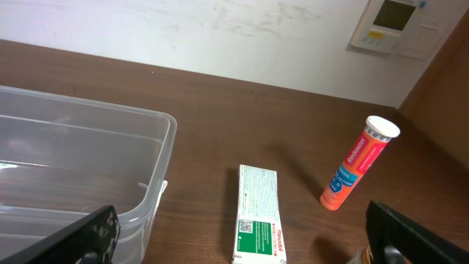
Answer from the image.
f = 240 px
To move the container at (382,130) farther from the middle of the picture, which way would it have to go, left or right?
Right
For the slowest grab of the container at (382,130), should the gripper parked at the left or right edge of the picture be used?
Left
